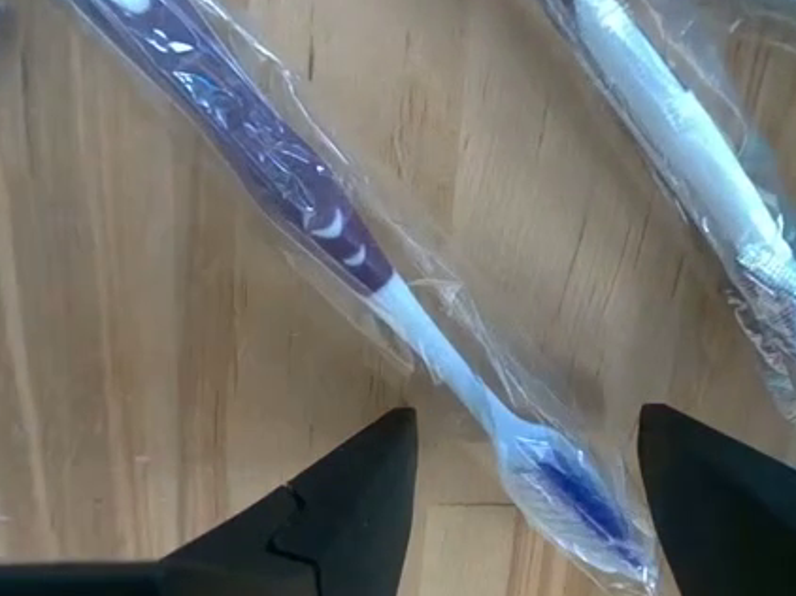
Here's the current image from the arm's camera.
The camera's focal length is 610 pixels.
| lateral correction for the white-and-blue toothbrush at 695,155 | 2.3 cm right. |
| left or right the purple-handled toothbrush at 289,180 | Left. |
